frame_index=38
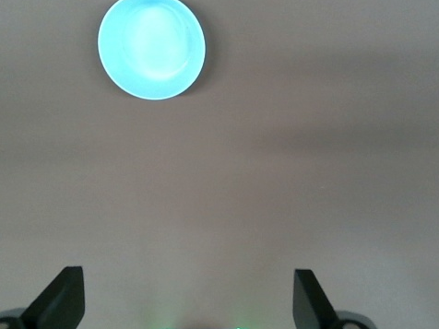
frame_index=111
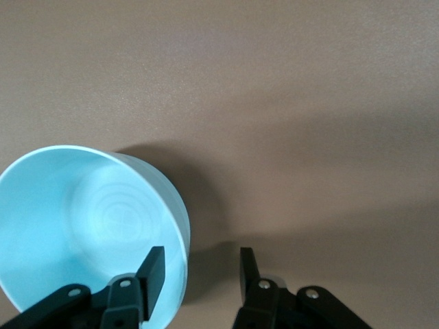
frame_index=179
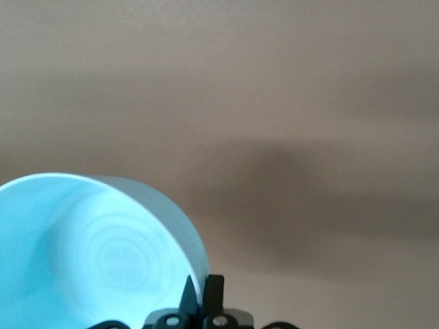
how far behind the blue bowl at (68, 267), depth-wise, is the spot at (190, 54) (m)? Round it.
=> 0.07 m.
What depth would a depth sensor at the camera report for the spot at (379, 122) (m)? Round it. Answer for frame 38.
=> 0.49 m.
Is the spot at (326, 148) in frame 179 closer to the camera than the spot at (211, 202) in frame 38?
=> Yes.
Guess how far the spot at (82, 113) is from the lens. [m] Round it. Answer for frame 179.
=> 0.31 m.
